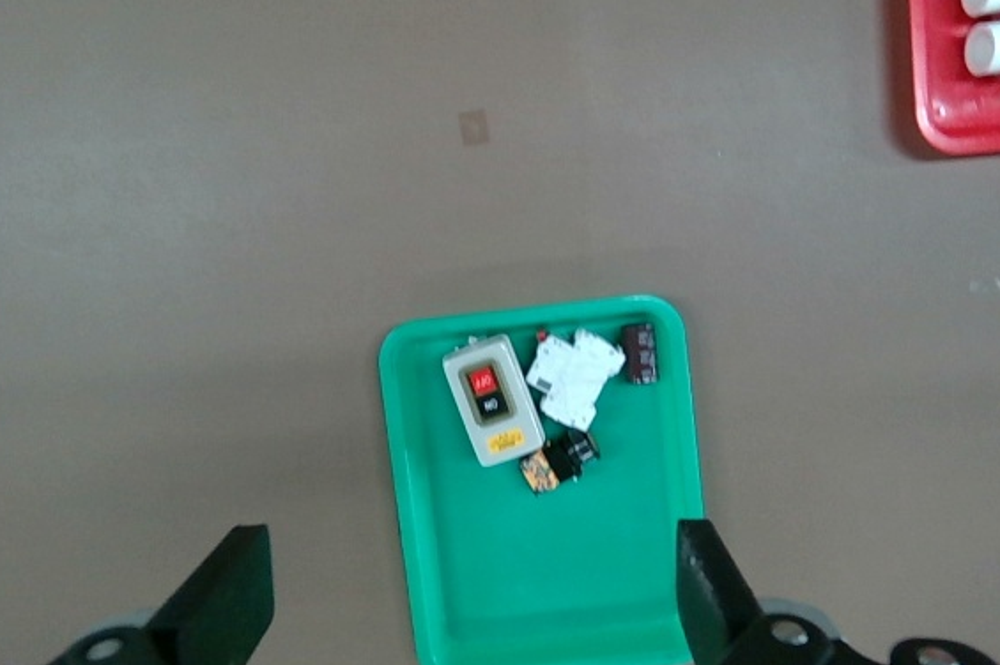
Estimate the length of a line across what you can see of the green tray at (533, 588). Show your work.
True size ≈ 26.4 cm
Edge pixels: (398, 508), (699, 475)
Size in the image = √((699 − 398)² + (508 − 475)²) = 303 px
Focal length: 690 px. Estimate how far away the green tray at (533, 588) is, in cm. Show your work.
Depth = focal length × true size / size in the image = 690 × 26.4 / 303 = 60.1 cm
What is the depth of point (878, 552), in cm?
62.4
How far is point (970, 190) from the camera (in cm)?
60.1
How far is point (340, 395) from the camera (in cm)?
61.5
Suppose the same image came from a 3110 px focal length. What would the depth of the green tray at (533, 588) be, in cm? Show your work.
Depth = focal length × true size / size in the image = 3110 × 26.4 / 303 = 271.0 cm
